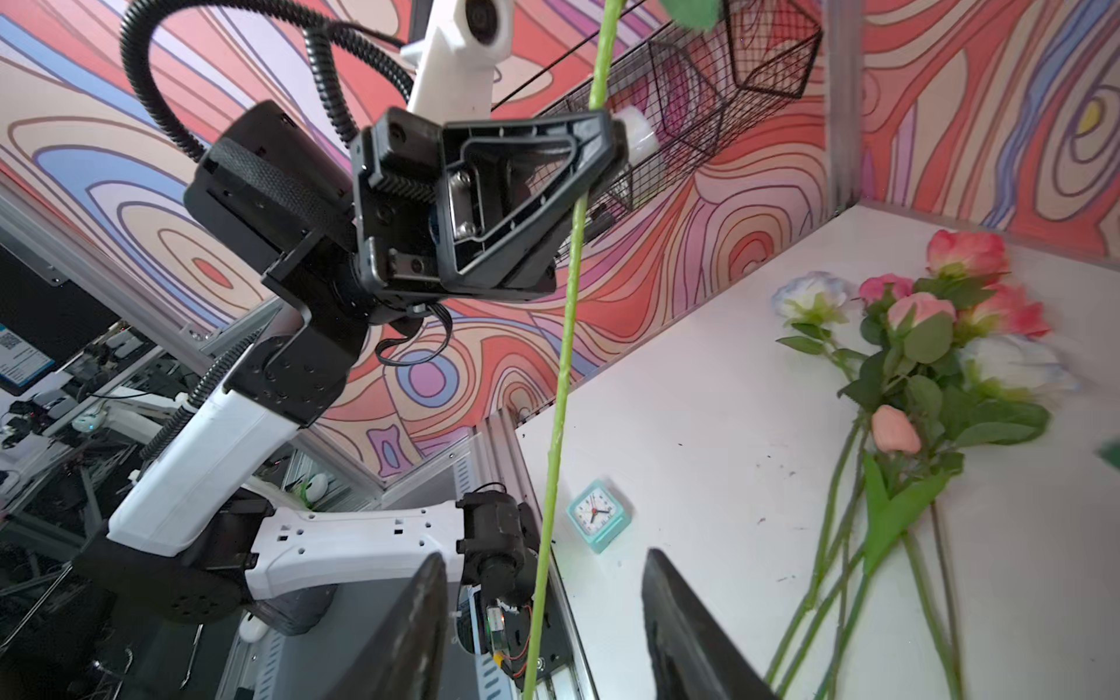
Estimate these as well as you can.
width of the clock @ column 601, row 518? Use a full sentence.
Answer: The breadth of the clock @ column 601, row 518 is about 6.1 centimeters.
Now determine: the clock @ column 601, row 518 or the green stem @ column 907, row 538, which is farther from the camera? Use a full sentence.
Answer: Comparing how far the clock @ column 601, row 518 and the green stem @ column 907, row 538 are from the camera, the farther is the clock.
